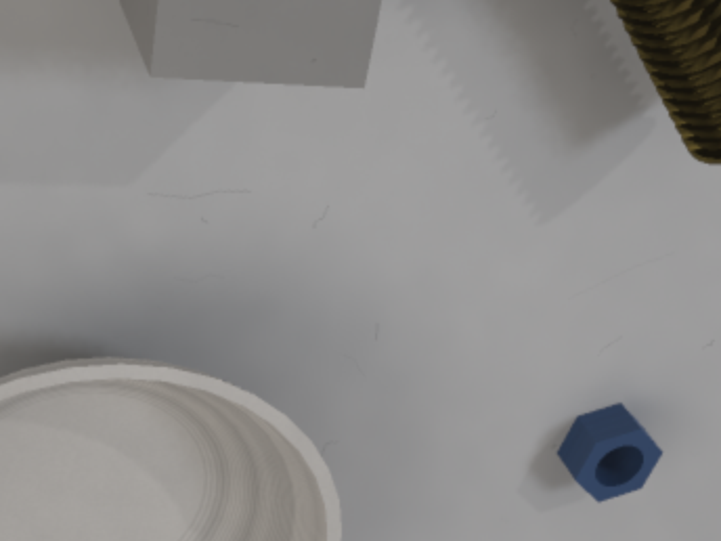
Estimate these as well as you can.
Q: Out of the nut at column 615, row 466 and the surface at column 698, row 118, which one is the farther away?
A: the nut at column 615, row 466
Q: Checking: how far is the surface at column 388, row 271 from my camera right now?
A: around 24.9 cm
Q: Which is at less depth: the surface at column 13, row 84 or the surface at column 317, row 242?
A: the surface at column 13, row 84
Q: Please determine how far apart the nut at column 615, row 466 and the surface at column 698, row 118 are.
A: around 10.2 cm
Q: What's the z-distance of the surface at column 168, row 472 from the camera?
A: around 25.4 cm
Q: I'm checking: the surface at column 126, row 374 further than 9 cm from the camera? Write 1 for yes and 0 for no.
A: 1
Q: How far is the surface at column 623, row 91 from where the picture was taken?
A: around 24.4 cm
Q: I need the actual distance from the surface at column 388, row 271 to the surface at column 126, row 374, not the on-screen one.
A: around 6.4 cm
